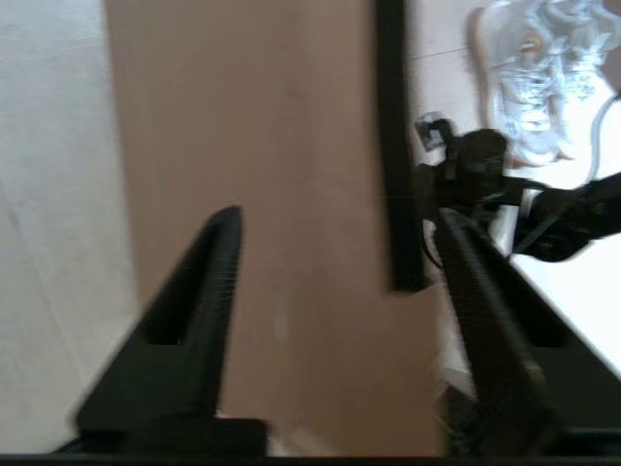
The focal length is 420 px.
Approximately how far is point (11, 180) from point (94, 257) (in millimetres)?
139

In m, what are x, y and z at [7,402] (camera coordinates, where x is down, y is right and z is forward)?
(0.221, -0.395, 0.529)

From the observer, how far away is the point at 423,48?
2.400 ft

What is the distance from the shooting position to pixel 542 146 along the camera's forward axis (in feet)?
2.597

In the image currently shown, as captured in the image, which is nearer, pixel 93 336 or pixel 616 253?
pixel 93 336

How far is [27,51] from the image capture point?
0.519 m

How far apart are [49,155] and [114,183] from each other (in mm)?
86

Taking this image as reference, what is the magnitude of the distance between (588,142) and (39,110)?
1015 mm

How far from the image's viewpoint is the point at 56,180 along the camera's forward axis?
53.5 cm

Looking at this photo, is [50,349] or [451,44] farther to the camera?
[451,44]

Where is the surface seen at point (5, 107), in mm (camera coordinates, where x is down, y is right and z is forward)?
(-158, -383, 513)

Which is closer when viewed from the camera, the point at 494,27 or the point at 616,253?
the point at 494,27

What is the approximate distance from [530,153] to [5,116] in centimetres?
83.4

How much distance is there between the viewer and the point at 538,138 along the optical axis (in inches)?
30.93

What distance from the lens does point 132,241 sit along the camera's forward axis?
1.791 ft

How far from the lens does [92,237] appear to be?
1.810 feet

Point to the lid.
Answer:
[278,130]

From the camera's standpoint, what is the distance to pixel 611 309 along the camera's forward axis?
0.949 metres
